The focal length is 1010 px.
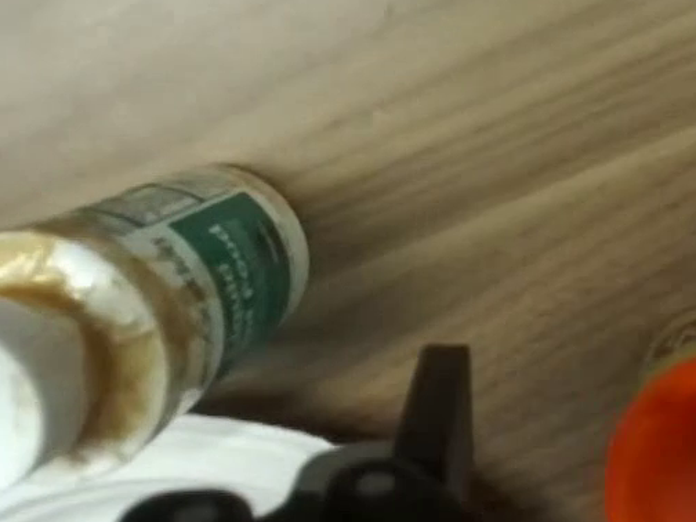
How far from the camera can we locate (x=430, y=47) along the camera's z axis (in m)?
0.217

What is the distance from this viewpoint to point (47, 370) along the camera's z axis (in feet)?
0.493

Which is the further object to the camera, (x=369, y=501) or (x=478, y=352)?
(x=478, y=352)

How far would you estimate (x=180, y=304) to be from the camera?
17.3cm

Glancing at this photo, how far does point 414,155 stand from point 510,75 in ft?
0.090

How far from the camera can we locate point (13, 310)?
154mm

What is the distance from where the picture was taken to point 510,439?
0.234 meters

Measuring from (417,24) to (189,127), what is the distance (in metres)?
0.057

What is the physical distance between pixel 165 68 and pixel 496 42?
0.073m

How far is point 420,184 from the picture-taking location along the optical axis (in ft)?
0.738

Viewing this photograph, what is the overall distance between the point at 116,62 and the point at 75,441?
105 mm

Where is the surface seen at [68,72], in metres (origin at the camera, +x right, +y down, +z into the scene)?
(-0.060, -0.042, 0.240)

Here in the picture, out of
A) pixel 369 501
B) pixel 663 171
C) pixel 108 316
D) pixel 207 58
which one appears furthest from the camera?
pixel 207 58

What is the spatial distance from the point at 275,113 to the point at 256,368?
2.36 inches

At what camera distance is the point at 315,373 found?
243 mm

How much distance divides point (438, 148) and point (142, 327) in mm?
84

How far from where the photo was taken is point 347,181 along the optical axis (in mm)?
229

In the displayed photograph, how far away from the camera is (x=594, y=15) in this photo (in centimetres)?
20.6

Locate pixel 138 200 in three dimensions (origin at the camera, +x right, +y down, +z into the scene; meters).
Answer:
(-0.036, -0.011, 0.192)

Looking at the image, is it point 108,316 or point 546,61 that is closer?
point 108,316

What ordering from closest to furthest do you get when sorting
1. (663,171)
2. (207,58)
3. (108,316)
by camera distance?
(108,316)
(663,171)
(207,58)

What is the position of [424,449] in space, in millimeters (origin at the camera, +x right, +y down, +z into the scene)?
(10, 23, 126)

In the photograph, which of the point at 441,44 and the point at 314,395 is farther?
the point at 314,395
